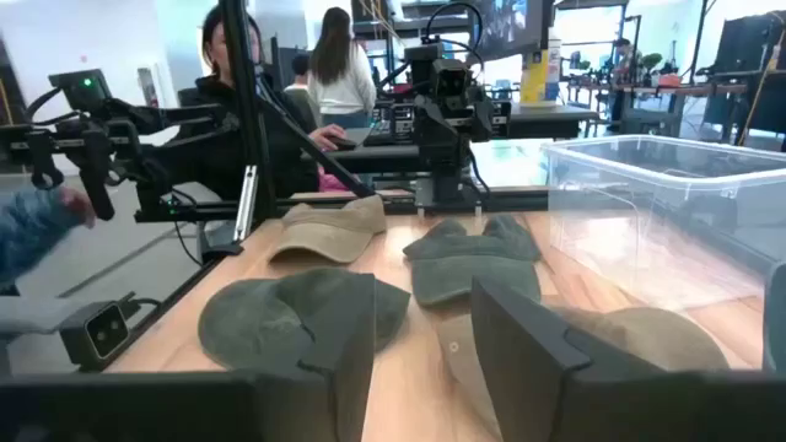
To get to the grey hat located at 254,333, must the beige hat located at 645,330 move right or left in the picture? Left.
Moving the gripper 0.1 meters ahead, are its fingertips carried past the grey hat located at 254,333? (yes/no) No.
